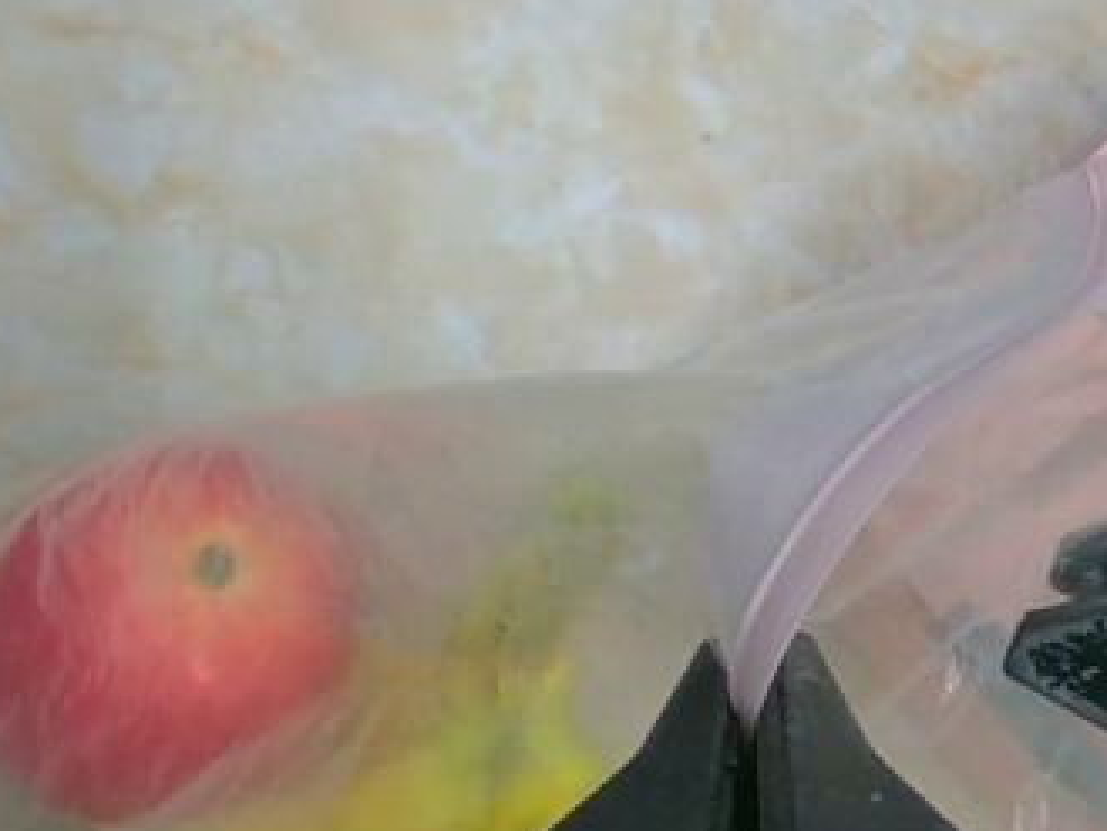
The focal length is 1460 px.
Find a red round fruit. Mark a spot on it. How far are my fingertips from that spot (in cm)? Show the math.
Where the fingertips would meet: pixel (760, 668), depth ≈ 14.9 cm
Red round fruit: pixel (156, 613), depth ≈ 30.3 cm
Ahead = object depth − fingertip depth = 30.3 − 14.9 = 15.4 cm
Right of the fingertips ≈ -12.6 cm
Down from the fingertips ≈ 0.9 cm
Straight-line distance = √(ahead² + right² + down²) = √(15.4² + (-12.6)² + 0.9²) = 19.9 cm
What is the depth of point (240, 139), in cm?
45.2
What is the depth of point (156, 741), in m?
0.307
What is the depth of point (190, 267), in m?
0.434
